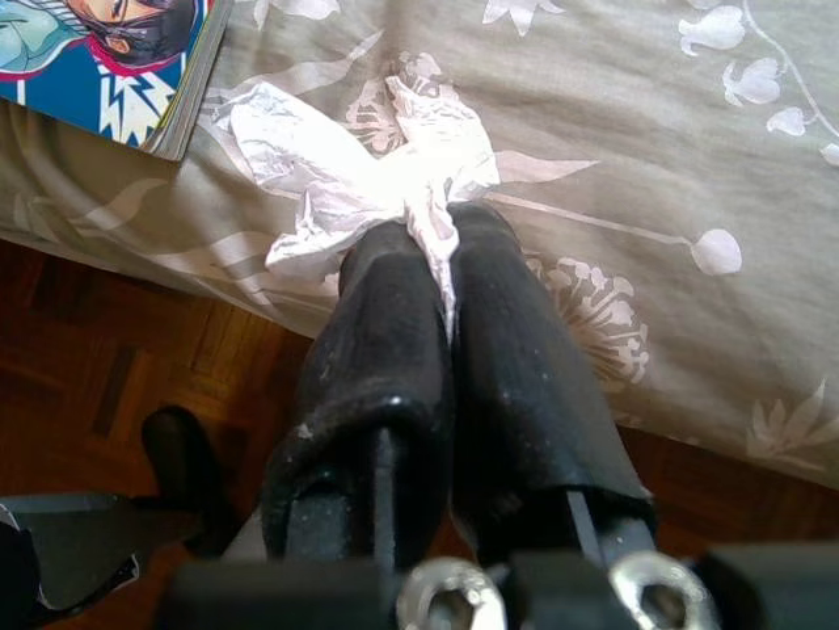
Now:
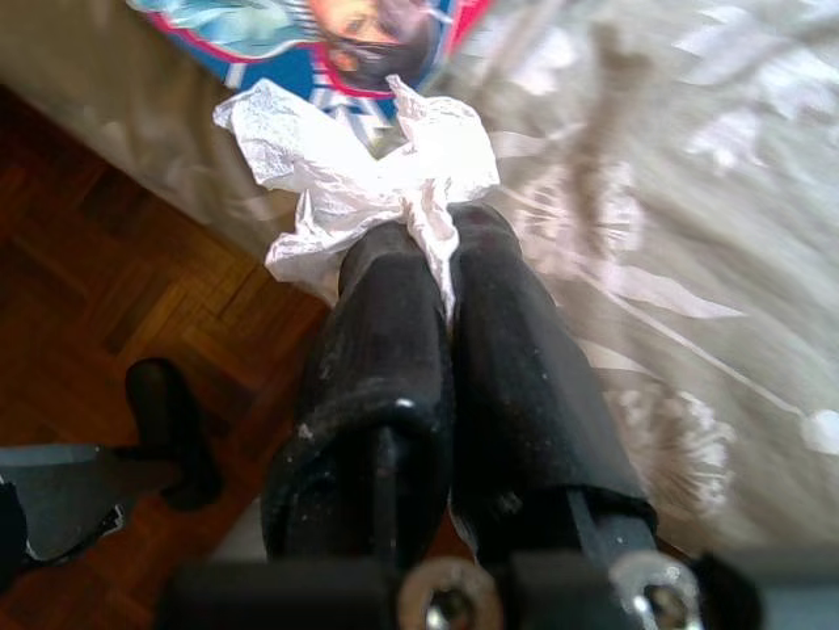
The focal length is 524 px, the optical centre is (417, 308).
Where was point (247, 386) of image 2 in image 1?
[239, 426]
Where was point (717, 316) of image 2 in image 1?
[570, 173]
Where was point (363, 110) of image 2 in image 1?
[147, 85]
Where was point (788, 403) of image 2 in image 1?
[671, 235]
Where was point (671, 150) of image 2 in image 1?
[468, 27]
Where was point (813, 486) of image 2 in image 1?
[728, 311]
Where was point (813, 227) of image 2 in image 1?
[633, 55]
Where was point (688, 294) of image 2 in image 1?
[534, 160]
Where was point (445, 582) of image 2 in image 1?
on the gripper
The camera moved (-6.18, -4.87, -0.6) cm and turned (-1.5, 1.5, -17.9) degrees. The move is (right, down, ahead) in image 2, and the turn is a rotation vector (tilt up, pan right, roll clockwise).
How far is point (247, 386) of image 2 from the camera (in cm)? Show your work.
In image 1: (239, 426)
Lens distortion: small
Corrected for the turn = (239, 426) rotated by (1.5, -1.5, 17.9) degrees = (199, 350)
Shift in x = 199 − 247 = -48 px
Pixels from centre = 199 − 417 = -218 px
Depth = (focal length × move right − pixels from centre × move ahead) ÷ shift = (524 × (-6.18) − (-218) × (-0.6)) ÷ (-48) = (-3238.32 − 130.8) ÷ (-48) = -3369.12 ÷ (-48) = 70.2 cm
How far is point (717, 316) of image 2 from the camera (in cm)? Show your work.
In image 1: (570, 173)
Lens distortion: small
Corrected for the turn = (570, 173) rotated by (1.5, -1.5, 17.9) degrees = (592, 211)
Shift in x = 592 − 717 = -125 px
Pixels from centre = 592 − 417 = 175 px
Depth = (focal length × move right − pixels from centre × move ahead) ÷ shift = (524 × (-6.18) − 175 × (-0.6)) ÷ (-125) = (-3238.32 − (-105)) ÷ (-125) = -3133.32 ÷ (-125) = 25.1 cm
